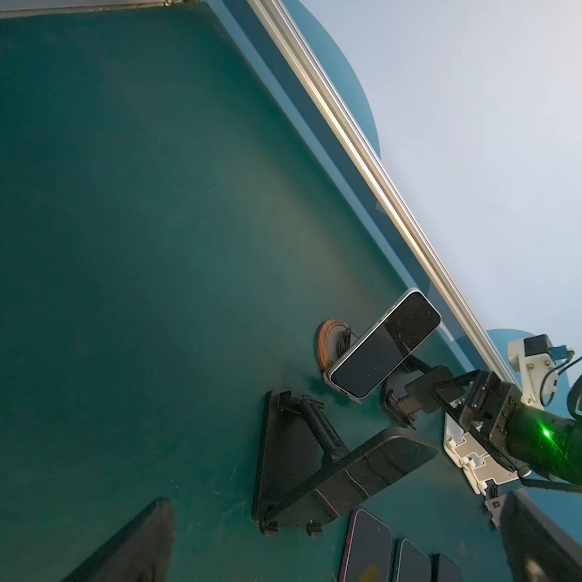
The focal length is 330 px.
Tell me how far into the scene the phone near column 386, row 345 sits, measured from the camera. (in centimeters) roughly 38.3 centimeters
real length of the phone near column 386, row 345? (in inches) roughly 5.7 inches
